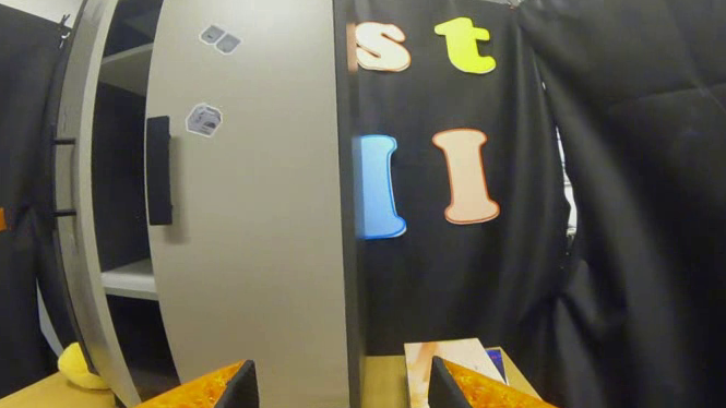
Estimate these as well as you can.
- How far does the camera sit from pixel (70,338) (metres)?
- 0.839 metres from the camera.
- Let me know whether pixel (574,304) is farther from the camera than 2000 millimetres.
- no
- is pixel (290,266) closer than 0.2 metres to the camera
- no
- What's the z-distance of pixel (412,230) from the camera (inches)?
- It's 37.1 inches away.
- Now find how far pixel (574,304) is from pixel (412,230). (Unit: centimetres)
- That's roughly 57.0 centimetres.
